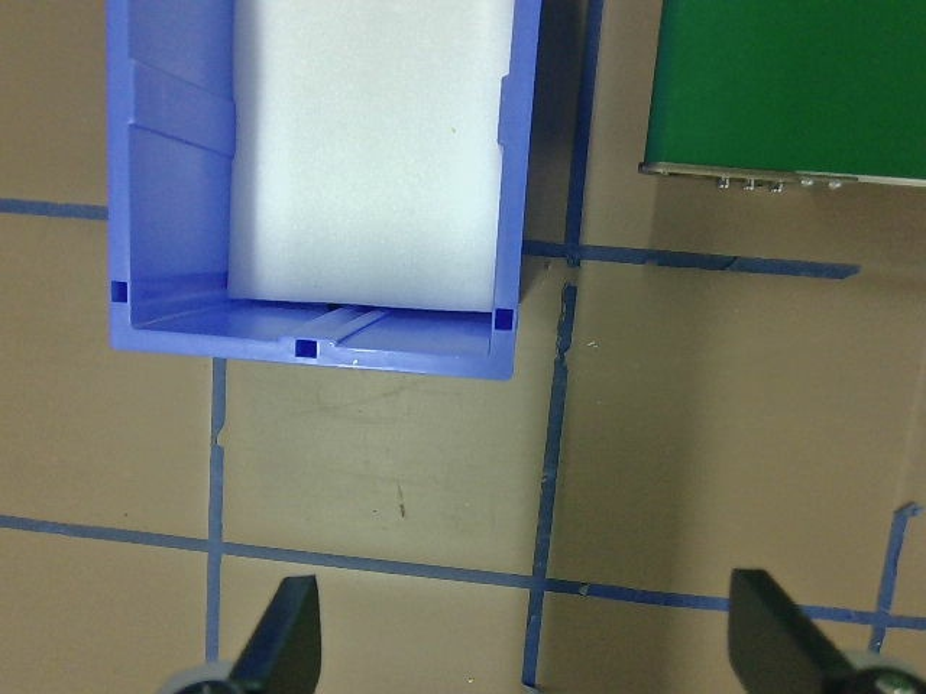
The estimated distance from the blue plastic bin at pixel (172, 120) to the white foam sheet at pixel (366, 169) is 11.2 cm.
